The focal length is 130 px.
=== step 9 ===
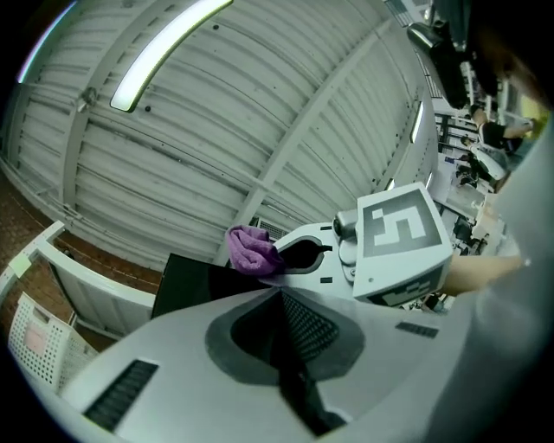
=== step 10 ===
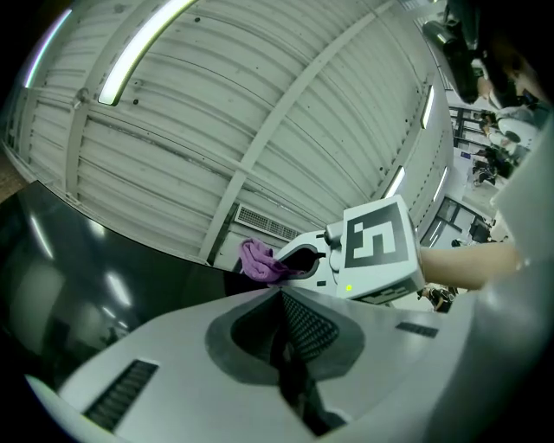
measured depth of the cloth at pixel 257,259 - 0.16 m
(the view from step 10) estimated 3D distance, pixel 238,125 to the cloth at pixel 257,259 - 1.27 m
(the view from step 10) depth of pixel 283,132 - 1.09 m
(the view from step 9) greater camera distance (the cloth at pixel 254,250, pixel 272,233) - pixel 272,233
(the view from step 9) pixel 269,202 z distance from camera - 1.42 m
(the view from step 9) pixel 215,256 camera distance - 1.42 m
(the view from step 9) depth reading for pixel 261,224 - 1.24 m
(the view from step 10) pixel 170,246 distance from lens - 1.29 m
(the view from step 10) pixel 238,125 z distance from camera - 0.96 m
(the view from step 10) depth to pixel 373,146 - 1.39 m
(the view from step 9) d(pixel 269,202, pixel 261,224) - 0.32 m
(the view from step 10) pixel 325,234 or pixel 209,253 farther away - pixel 209,253
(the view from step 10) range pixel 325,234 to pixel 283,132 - 1.31 m
